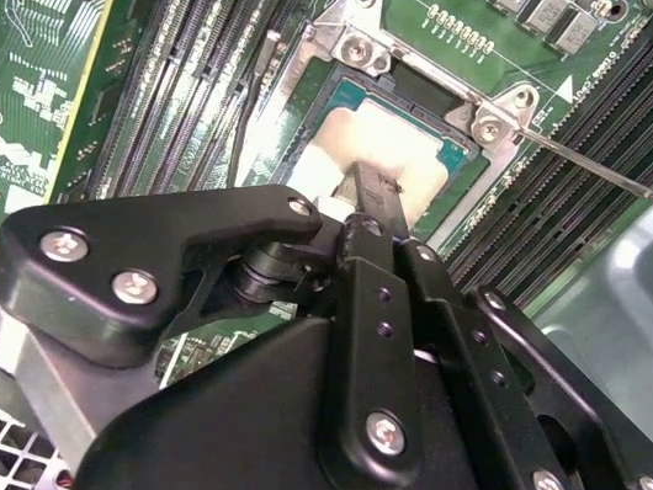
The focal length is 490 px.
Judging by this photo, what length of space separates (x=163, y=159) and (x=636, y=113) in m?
0.15

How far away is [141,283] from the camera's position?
0.07 metres

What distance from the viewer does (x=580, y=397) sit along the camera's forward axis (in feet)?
0.32

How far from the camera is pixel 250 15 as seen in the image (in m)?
0.13

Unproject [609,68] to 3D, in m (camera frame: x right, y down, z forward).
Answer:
(0.084, -0.052, 0.140)

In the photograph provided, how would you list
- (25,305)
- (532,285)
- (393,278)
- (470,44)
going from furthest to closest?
(532,285) → (470,44) → (393,278) → (25,305)

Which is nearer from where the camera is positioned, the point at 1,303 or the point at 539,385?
the point at 1,303

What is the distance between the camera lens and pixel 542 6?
12.6cm

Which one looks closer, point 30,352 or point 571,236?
point 30,352

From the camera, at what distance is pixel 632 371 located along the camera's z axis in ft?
0.49

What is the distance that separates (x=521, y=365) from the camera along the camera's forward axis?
0.11m

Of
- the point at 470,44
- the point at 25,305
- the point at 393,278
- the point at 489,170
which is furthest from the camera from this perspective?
the point at 489,170

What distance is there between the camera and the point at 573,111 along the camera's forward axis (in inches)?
5.80

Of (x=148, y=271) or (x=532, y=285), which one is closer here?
(x=148, y=271)

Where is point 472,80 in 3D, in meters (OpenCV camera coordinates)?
(0.044, -0.049, 0.143)

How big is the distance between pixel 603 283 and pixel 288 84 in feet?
0.43

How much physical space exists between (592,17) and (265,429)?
137mm

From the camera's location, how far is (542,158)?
15.6 centimetres

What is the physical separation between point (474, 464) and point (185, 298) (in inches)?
2.35

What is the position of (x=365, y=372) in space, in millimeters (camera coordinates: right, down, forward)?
(6, 18, 70)

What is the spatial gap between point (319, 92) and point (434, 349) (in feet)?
0.28

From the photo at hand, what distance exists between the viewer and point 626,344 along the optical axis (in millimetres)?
156

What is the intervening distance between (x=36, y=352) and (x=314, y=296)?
61 millimetres
